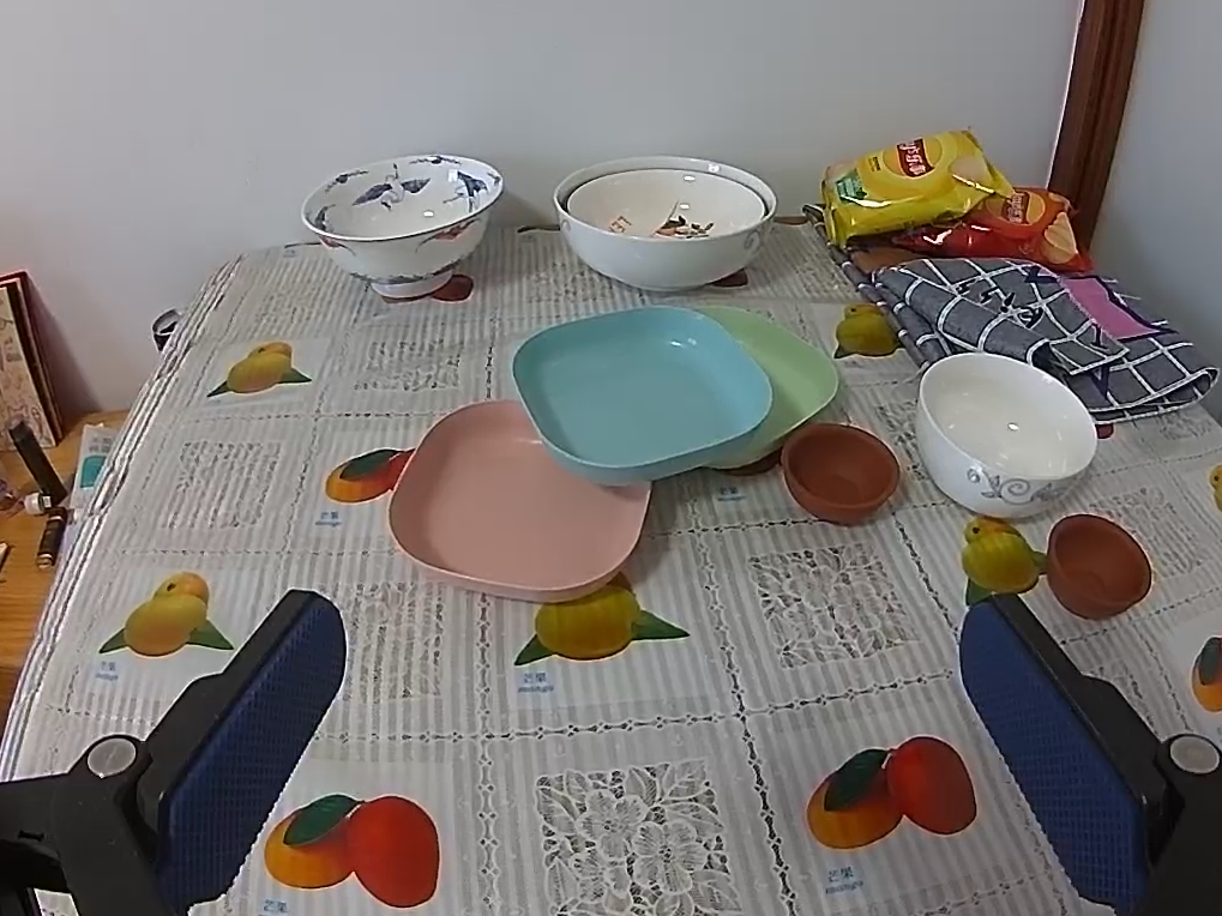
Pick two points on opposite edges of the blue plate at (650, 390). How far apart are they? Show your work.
True size ≈ 14.2 cm
Edges: (532, 419), (759, 367)
Apparent size = √((759 - 532)² + (419 - 367)²) = 233 px
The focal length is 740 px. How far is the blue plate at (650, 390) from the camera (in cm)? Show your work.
Depth = focal length · true size / apparent size = 740 · 14.2 / 233 = 45.1 cm
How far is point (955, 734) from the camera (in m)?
0.318
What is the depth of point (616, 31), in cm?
65.5
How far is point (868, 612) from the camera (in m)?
0.378
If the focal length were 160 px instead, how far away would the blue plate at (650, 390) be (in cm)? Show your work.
Depth = focal length · true size / apparent size = 160 · 14.2 / 233 = 9.8 cm
